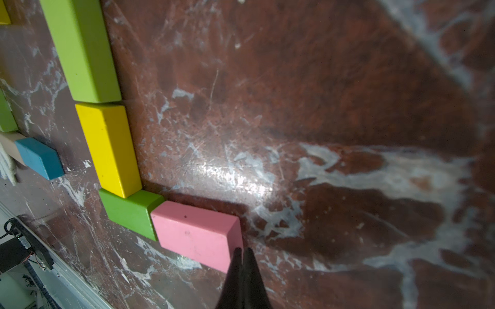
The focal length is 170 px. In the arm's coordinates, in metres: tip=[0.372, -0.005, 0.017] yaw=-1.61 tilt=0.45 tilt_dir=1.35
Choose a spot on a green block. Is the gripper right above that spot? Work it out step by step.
Green block: at (74, 17)
Going straight down, the gripper lands at: (251, 239)
Gap right in the picture ~ -0.090 m
Gap up in the picture ~ 0.110 m
Picture right, in the arm's axes = (cos(yaw), sin(yaw)) = (cos(-1.61), sin(-1.61)) = (-0.039, -0.999)
Picture up, in the arm's axes = (-sin(yaw), cos(yaw)) = (0.999, -0.039)
Move = gap right * picture right + gap up * picture up = -0.090 * (-0.039, -0.999) + 0.110 * (0.999, -0.039) = (0.113, 0.086) m
New position = tip + move = (0.372, -0.005) + (0.113, 0.086) = (0.485, 0.081) m
Length of the move = sqrt(0.113**2 + 0.086**2) = 0.142 m
Lined up (within 0.02 m)? 0.142 >= 0.02, so no
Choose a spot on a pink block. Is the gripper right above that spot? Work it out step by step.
Pink block: at (200, 233)
Going straight down, the gripper lands at: (251, 239)
Gap right in the picture ~ -0.026 m
Gap up in the picture ~ 0.007 m
Picture right, in the arm's axes = (cos(yaw), sin(yaw)) = (cos(-1.61), sin(-1.61)) = (-0.039, -0.999)
Picture up, in the arm's axes = (-sin(yaw), cos(yaw)) = (0.999, -0.039)
Move = gap right * picture right + gap up * picture up = -0.026 * (-0.039, -0.999) + 0.007 * (0.999, -0.039) = (0.008, 0.026) m
New position = tip + move = (0.372, -0.005) + (0.008, 0.026) = (0.380, 0.021) m
Length of the move = sqrt(0.008**2 + 0.026**2) = 0.027 m
Lined up (within 0.02 m)? 0.027 >= 0.02, so no
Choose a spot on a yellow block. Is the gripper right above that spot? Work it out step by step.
Yellow block: at (102, 117)
Going straight down, the gripper lands at: (251, 239)
Gap right in the picture ~ -0.092 m
Gap up in the picture ~ 0.063 m
Picture right, in the arm's axes = (cos(yaw), sin(yaw)) = (cos(-1.61), sin(-1.61)) = (-0.039, -0.999)
Picture up, in the arm's axes = (-sin(yaw), cos(yaw)) = (0.999, -0.039)
Move = gap right * picture right + gap up * picture up = -0.092 * (-0.039, -0.999) + 0.063 * (0.999, -0.039) = (0.067, 0.089) m
New position = tip + move = (0.372, -0.005) + (0.067, 0.089) = (0.439, 0.084) m
Length of the move = sqrt(0.067**2 + 0.089**2) = 0.111 m
Lined up (within 0.02 m)? 0.111 >= 0.02, so no
